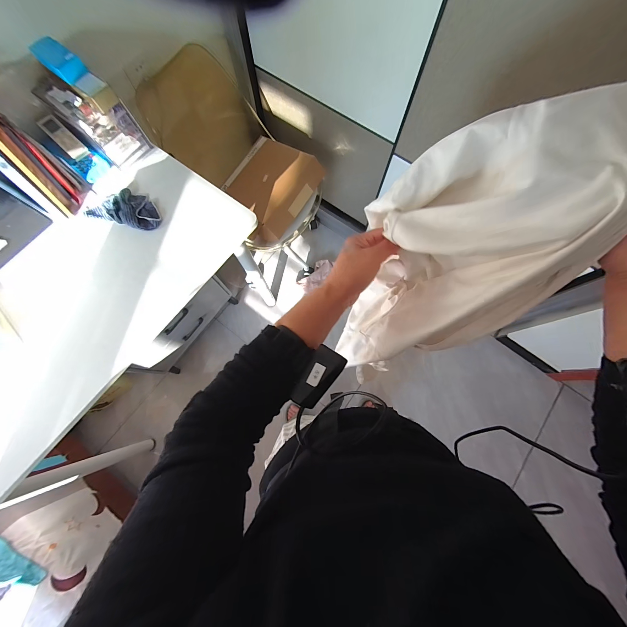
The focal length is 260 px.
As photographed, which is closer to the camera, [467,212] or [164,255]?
[467,212]

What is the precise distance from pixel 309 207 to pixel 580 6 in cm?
80.2

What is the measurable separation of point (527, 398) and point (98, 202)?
6.558 ft

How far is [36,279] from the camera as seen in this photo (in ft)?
2.262

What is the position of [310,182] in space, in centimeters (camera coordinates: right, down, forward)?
(-1.3, -52.2, 105.3)

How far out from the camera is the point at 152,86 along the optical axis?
81.5cm

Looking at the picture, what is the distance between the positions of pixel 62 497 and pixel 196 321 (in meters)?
0.742

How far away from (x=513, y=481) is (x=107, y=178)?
197.9 centimetres

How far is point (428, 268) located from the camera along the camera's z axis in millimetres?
365

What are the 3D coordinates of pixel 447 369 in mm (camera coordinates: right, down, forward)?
(691, 289, 1364)

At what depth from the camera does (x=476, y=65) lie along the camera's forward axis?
1.942ft

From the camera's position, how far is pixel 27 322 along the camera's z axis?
643 millimetres

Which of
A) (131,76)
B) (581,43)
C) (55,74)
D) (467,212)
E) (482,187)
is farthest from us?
(131,76)

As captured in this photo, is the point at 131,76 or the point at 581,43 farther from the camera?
the point at 131,76

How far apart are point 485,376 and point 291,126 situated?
1.507 metres

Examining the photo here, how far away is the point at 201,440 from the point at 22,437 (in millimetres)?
652

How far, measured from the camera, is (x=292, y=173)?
0.990m

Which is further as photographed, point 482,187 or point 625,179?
point 482,187

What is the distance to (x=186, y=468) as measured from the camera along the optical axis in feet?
0.727

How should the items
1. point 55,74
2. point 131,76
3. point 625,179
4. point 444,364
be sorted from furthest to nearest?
point 444,364
point 131,76
point 55,74
point 625,179

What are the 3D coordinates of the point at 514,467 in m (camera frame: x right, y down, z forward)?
(0.967, 0.740, 1.269)

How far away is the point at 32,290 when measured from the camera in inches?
26.80

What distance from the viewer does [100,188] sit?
72.3 centimetres
